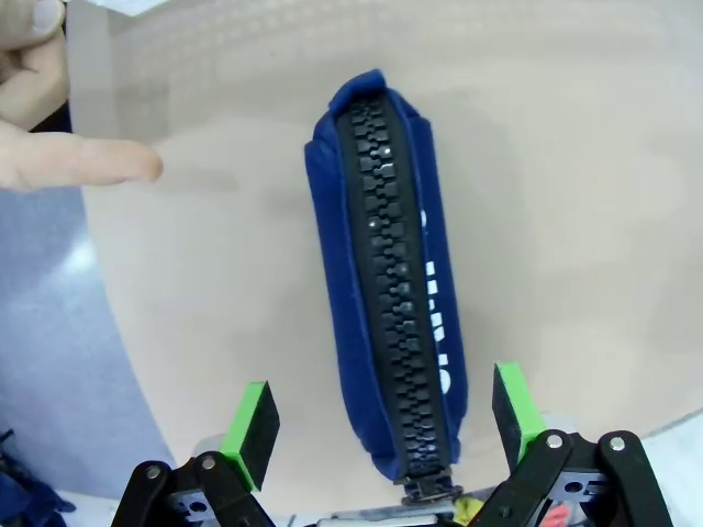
Operator: In the actual world, the pouch located at (386,276) is how far from point (497,302)? (in centimetres) Answer in a sentence.
Robot: The estimated distance from point (497,302) to the pouch located at (386,276) is 12.7 centimetres.
Operator: How far would I have to move to get from point (679,371) to point (32,298) in a straight line? (in centimetres) Answer in a sentence.
Robot: Point (32,298) lies at a distance from point (679,371) of about 195.6 centimetres.
Operator: From this vantage point, how far off is point (679,371)? (in centimetres) Answer in a sentence.
Robot: The camera's distance to point (679,371) comes out to 25.6 centimetres.
Operator: For this image, determine the depth of the pouch located at (386,276). (in centimetres) Answer in a sentence.
Robot: The distance between the lens and the pouch located at (386,276) is 15.9 centimetres.
Operator: Checking: how far is point (32,298) from my camera right now? (in centimetres) Answer in a sentence.
Robot: Point (32,298) appears at a camera distance of 130.1 centimetres.
Operator: Depth order question: does point (242,99) come after point (389,182) going away from the camera?
Robot: yep
Operator: How far away from the viewer does point (67,209) sit? (in centimetres) Answer in a sentence.
Robot: Point (67,209) sits 120.5 centimetres from the camera.
